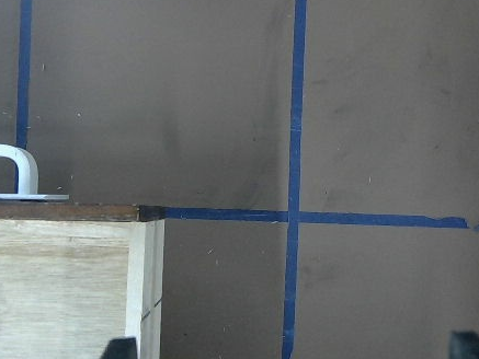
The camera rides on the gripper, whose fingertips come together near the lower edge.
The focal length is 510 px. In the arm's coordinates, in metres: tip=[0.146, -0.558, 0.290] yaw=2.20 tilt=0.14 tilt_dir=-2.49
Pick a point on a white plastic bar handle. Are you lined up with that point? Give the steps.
White plastic bar handle: pixel (26, 166)
Going straight down, the gripper lands at: (270, 237)
Error right in the image: about -0.152 m
Error up in the image: about 0.062 m
Image right, in the arm's axes = (cos(yaw), sin(yaw)) = (cos(2.20), sin(2.20)) = (-0.589, 0.808)
Image up, in the arm's axes = (-sin(yaw), cos(yaw)) = (-0.808, -0.589)
Move = error right * image right + error up * image up = -0.152 * (-0.589, 0.808) + 0.062 * (-0.808, -0.589) = (0.039, -0.159) m
New position = tip + move = (0.146, -0.558) + (0.039, -0.159) = (0.185, -0.717) m
Distance to move = sqrt(0.039^2 + (-0.159)^2) = 0.164 m
Lined up (within 0.02 m)? 0.164 >= 0.02, so no
